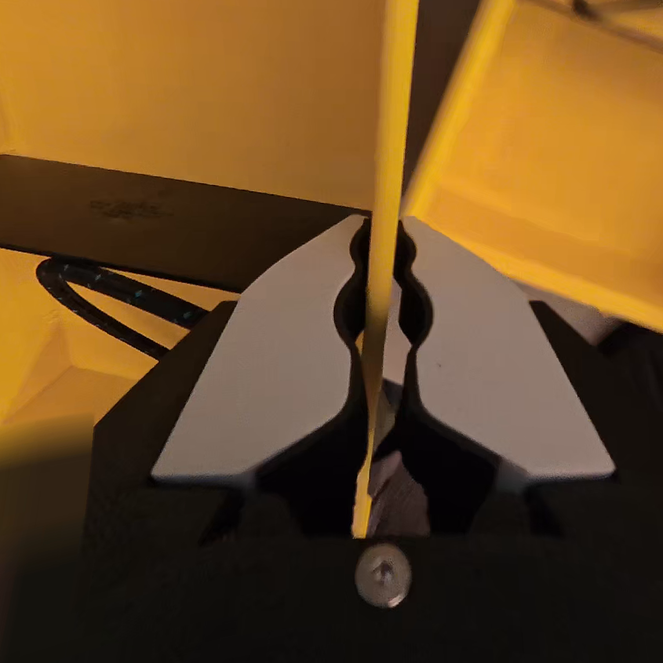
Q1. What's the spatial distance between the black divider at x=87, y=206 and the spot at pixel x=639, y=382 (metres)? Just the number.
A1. 0.379

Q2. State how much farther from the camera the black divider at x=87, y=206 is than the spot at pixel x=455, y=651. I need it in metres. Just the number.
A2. 0.131

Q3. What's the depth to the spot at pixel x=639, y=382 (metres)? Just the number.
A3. 0.347

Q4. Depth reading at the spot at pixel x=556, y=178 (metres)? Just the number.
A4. 0.279

